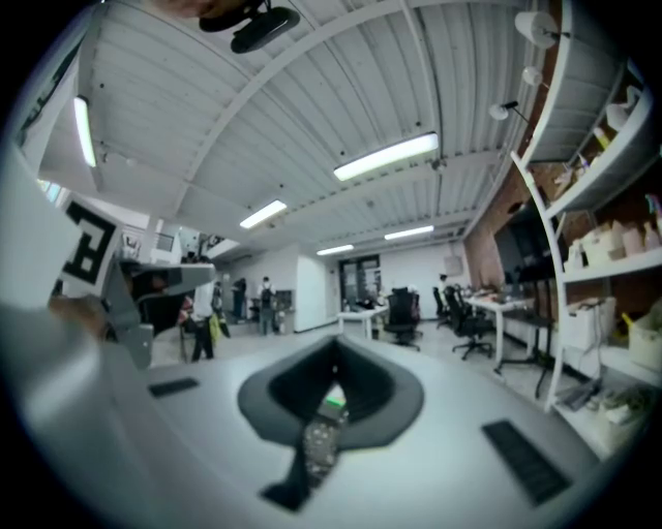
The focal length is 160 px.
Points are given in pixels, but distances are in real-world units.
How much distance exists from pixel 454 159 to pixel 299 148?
2232 millimetres

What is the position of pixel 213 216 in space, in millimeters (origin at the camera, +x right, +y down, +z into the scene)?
(-2857, -975, 2996)

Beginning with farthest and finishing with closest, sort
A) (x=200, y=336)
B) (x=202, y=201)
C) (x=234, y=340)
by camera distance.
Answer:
(x=234, y=340) > (x=202, y=201) > (x=200, y=336)

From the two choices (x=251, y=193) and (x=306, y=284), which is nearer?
(x=251, y=193)

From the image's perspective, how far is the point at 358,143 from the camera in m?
1.691

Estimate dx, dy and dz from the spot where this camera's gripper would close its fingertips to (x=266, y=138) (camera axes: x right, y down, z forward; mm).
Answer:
(-848, -1524, 1422)

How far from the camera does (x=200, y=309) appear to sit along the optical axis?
176.2cm

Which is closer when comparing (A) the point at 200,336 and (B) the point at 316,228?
(A) the point at 200,336

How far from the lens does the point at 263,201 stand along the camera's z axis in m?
2.804

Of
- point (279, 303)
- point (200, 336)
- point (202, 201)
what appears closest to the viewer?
point (200, 336)

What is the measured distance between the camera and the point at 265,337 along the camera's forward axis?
3.562m

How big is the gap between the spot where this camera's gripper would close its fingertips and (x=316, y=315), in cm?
524.4

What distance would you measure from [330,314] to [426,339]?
143.42 inches

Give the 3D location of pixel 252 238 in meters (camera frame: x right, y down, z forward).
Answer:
(-2.248, -0.542, 3.878)

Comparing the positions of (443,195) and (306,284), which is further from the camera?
(306,284)

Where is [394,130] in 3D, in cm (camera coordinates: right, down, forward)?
(71.0, -154.0, 148.2)

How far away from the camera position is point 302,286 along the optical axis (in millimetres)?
4656

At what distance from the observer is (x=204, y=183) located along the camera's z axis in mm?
2015

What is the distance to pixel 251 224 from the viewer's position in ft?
9.194

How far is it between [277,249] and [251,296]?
2014 mm

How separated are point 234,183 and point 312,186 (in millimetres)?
1361

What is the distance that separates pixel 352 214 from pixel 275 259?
309.4 centimetres

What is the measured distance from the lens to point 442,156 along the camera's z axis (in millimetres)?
1776

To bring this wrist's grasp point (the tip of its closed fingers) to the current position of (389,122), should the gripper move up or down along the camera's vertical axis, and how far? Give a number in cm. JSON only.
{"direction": "up", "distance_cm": 161.6}

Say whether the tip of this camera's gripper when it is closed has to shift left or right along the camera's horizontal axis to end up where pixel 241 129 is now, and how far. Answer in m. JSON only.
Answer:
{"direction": "left", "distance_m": 1.100}

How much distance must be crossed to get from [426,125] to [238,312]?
6441 millimetres

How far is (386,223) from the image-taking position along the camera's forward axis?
4000 mm
